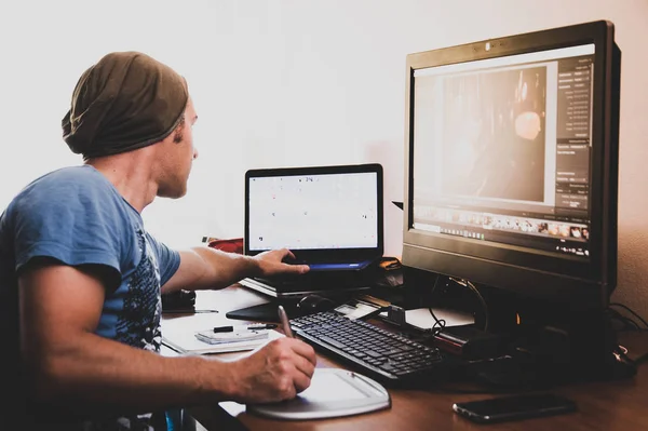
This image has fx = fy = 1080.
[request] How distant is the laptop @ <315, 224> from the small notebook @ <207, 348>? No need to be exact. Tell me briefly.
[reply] Looks like 0.6 metres.
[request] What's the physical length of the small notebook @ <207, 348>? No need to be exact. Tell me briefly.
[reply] around 0.2 metres
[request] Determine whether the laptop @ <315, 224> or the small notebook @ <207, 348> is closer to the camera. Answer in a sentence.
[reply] The small notebook sits closer.
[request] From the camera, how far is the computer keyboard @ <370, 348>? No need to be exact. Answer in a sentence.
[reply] Its depth is about 1.7 metres.
